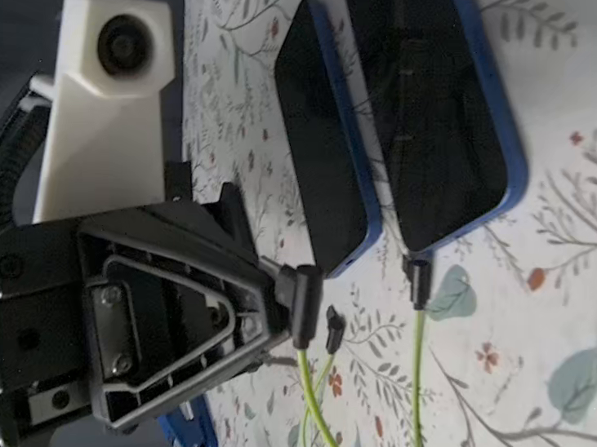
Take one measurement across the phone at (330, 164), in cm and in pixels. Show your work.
Real size ≈ 15.3 cm
Opposite edges: (296, 8), (352, 261)
Size in pixels = √((352 − 296)² + (261 − 8)²) = 259 px
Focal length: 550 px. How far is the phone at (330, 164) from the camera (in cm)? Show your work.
Distance from the camera = focal length × real size / size in pixels = 550 × 15.3 / 259 = 32.5 cm
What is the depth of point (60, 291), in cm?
18.1
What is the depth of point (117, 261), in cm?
17.5
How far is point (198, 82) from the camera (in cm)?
62.9
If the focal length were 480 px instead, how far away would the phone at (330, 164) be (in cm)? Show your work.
Distance from the camera = focal length × real size / size in pixels = 480 × 15.3 / 259 = 28.4 cm
